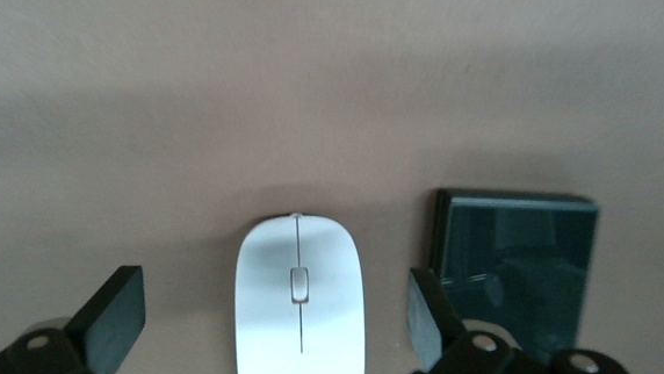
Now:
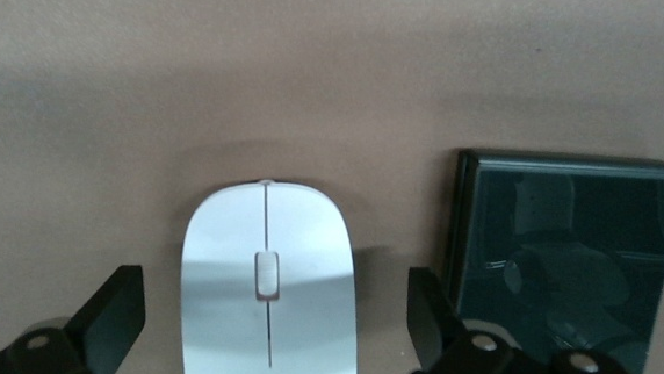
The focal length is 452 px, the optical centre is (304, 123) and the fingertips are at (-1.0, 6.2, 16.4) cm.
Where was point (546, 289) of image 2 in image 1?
[530, 302]
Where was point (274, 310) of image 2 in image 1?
[305, 311]
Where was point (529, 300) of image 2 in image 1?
[512, 312]
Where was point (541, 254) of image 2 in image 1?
[522, 269]
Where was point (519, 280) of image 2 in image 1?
[501, 292]
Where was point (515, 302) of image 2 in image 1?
[499, 313]
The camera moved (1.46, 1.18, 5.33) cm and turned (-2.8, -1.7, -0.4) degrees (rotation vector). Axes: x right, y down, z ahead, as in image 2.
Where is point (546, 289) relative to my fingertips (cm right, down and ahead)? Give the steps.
Match in image 1: (530, 302)
Lens distortion: small
Without the rotation = (530, 302) rotated by (2.8, 1.7, 0.4) degrees = (542, 281)
Parallax in y = 281 - 289 = -8 px, too small to triangulate
Estimated depth ≈ 15.5 cm
Right of the camera = (x - centre x) * depth / focal length = (546 - 304) * 15.5 / 452 = 8.3 cm
Down from the camera = (y - centre y) * depth / focal length = (289 - 123) * 15.5 / 452 = 5.7 cm
From the fingertips = (right, down, depth) - fingertips = (8.3, 5.7, 15.5) - (-1.0, 6.2, 16.4) = (9.3, -0.5, -0.9) cm
Between the fingers? no
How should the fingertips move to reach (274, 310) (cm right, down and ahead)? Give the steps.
Match in image 1: (305, 311)
Lens distortion: small
Without the rotation = (305, 311) rotated by (2.8, 1.7, 0.4) degrees = (317, 286)
Parallax in x = 317 - 274 = 43 px
Pixels from centre = 317 - 304 = 13 px
Depth = (focal length * move right - pixels from centre * move ahead) / parallax = (452 * 1.46 - 13 * 5.33) / 43 = (659.92 - 69.29) / 43 = 590.63 / 43 = 13.7 cm
Right of the camera = (x - centre x) * depth / focal length = (274 - 304) * 13.7 / 452 = -0.9 cm
Down from the camera = (y - centre y) * depth / focal length = (310 - 123) * 13.7 / 452 = 5.7 cm
From the fingertips = (right, down, depth) - fingertips = (-0.9, 5.7, 13.7) - (-1.0, 6.2, 16.4) = (0.1, -0.5, -2.7) cm
Between the fingers? maybe
